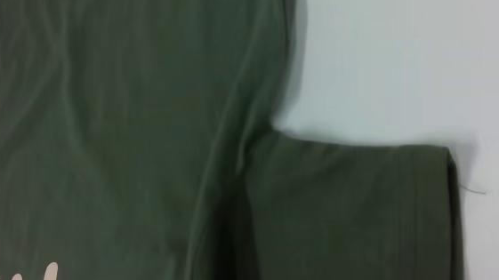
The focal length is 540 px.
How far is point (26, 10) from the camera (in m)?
0.467
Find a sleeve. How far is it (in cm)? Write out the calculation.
Location: (348, 232)
Edges: (233, 242), (461, 242)
Size in the image = 461 - 233 = 228 px
Physical size: about 10.4 cm
Distance from the camera = focal length * physical size / size in the image = 540 * 10.4 / 228 = 24.6 cm
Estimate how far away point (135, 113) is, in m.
0.343
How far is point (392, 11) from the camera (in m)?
0.259
